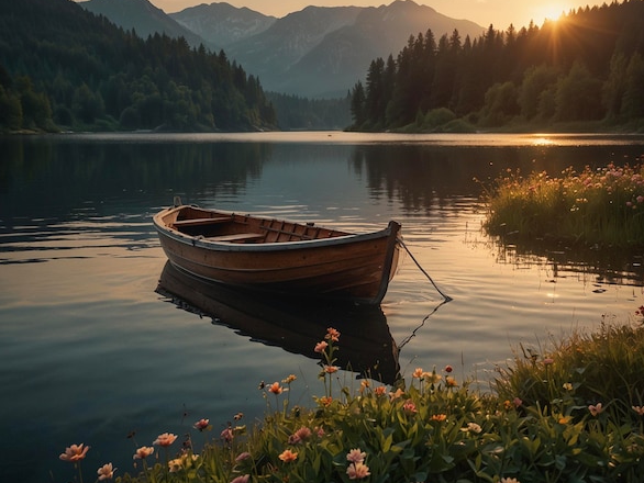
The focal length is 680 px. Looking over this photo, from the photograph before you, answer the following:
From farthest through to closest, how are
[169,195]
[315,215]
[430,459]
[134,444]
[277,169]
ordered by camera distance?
[277,169], [169,195], [315,215], [134,444], [430,459]

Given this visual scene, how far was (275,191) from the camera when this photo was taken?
4206 centimetres

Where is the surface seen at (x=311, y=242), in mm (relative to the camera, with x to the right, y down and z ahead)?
(-205, 11, 13338)

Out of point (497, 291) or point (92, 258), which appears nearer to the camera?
point (497, 291)

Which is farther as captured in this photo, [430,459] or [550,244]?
[550,244]

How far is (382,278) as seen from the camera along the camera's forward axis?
13.4m

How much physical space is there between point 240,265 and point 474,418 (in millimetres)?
9591

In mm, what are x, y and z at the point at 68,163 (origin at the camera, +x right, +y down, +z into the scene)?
(-22896, -7102, 61548)

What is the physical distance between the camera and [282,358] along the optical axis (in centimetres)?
1104

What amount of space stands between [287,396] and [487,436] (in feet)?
13.8

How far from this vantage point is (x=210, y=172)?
56142mm

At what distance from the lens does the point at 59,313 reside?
13.8 metres

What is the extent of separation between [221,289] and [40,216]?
16401 mm

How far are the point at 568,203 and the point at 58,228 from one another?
60.2 feet

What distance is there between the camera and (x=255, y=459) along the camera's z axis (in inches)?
221

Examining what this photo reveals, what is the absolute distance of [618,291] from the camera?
47.5 feet

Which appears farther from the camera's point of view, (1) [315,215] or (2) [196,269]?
(1) [315,215]

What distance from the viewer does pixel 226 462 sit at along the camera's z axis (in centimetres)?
582

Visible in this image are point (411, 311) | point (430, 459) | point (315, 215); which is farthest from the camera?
point (315, 215)

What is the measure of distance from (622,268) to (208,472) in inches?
559

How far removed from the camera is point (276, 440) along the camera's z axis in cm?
556

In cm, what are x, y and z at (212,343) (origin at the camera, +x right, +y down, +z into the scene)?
(-191, 178, 1190)

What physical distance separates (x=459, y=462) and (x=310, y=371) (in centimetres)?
531
